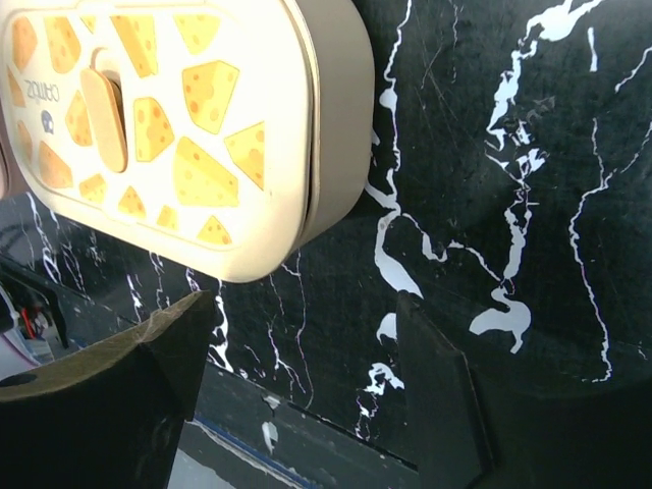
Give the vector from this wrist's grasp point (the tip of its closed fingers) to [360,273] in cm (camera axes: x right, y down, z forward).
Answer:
(2.3, -0.6, 4.8)

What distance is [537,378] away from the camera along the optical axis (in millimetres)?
76

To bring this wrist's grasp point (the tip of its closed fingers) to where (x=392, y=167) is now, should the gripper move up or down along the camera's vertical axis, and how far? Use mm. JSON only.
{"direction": "up", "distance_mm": 48}

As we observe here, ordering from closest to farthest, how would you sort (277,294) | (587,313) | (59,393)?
1. (59,393)
2. (587,313)
3. (277,294)

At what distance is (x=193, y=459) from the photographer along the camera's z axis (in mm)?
379

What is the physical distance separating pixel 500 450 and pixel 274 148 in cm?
10.0

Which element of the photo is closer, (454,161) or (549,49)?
(549,49)

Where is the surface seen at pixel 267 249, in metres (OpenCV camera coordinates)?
(-0.020, 0.002, 0.151)

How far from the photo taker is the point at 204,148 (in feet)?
0.491

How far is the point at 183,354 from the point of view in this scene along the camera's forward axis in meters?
0.118

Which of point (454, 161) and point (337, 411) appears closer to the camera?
point (454, 161)

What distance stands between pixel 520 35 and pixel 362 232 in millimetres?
91

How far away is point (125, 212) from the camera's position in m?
0.186

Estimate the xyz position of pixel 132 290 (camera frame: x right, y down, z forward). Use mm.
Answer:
(-144, 35, 327)

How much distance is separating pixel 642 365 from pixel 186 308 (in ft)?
0.477

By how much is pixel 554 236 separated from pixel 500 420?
3.84 inches

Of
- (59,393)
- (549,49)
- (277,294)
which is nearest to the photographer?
(59,393)

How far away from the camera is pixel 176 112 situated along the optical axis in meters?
0.152

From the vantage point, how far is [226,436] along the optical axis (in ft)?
1.089

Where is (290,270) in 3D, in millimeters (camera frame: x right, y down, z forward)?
(-18, 13, 221)

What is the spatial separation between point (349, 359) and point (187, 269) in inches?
4.71

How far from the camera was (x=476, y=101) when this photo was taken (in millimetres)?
142

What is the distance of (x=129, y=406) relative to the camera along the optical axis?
86 mm

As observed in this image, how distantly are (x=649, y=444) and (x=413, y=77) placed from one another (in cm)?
13.4

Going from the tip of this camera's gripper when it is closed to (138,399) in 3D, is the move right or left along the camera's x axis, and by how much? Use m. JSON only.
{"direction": "left", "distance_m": 0.030}

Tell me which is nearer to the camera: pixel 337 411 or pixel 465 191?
pixel 465 191

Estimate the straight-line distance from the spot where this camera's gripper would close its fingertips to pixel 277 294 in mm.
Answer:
88
